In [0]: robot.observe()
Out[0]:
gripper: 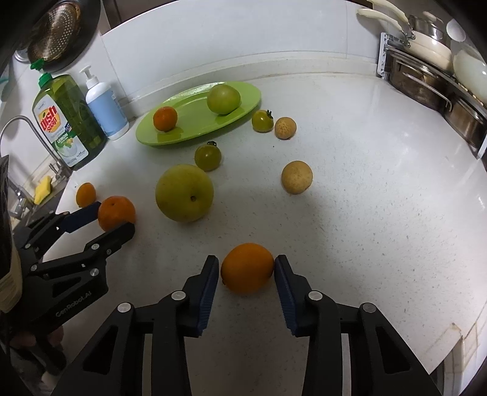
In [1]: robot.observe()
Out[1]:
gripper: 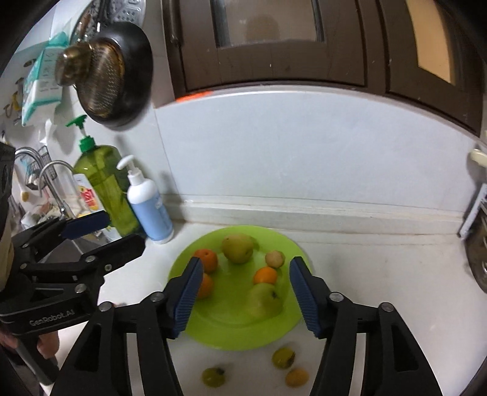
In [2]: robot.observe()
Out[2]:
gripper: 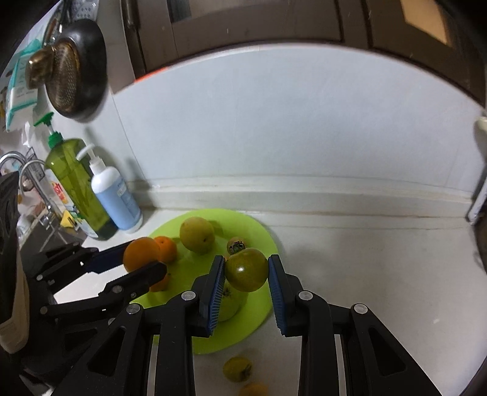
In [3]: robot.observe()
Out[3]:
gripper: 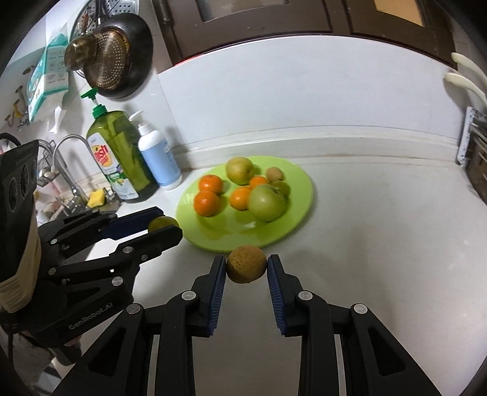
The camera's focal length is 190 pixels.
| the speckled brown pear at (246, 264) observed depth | 11.4 cm |
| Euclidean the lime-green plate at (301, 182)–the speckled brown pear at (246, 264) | 20.3 cm |
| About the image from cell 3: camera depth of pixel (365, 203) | 24.3 cm |
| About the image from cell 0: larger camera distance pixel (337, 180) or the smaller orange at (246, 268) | pixel (337, 180) |
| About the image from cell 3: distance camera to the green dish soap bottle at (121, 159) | 32.0 cm |
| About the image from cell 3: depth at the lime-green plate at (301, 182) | 28.2 cm |
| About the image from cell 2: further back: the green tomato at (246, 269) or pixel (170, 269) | pixel (170, 269) |
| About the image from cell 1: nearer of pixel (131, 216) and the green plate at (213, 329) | the green plate at (213, 329) |
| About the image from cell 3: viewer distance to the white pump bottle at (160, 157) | 34.3 cm |
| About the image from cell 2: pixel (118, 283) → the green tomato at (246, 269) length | 9.0 cm |
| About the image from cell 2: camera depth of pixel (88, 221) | 27.3 cm |
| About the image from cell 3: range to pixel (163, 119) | 37.0 cm |
